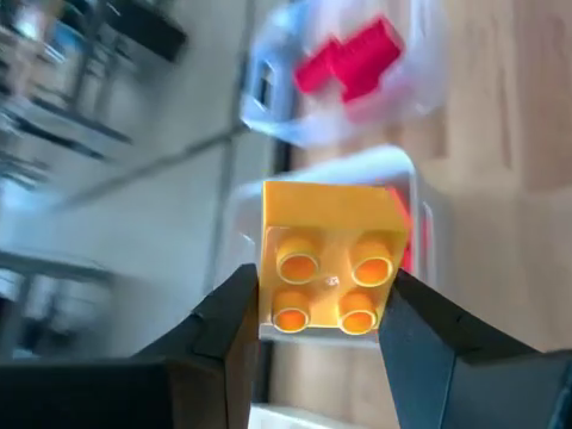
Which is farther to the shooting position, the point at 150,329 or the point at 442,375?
the point at 150,329

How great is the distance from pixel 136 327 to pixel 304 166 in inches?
95.39

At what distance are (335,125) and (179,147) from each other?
2599mm

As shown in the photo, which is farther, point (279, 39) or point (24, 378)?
point (279, 39)

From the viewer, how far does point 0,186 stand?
3901mm

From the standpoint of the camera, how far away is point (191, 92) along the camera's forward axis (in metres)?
2.97

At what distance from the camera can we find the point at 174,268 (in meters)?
2.38

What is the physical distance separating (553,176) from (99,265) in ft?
11.27

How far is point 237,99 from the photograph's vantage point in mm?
2442

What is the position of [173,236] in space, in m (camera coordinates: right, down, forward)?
(-0.728, 0.143, 2.488)

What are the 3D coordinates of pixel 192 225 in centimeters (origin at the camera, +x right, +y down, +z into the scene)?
(-57.5, 7.0, 237.1)

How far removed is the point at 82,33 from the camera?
362.8cm

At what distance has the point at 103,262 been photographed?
317.0 cm

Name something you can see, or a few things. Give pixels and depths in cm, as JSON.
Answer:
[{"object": "yellow-orange block", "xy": [330, 273], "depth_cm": 9.1}]

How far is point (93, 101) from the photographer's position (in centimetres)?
388.8

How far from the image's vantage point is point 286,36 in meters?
0.46

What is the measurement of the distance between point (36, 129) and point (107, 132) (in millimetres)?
677

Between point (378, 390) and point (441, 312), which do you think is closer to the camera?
point (441, 312)
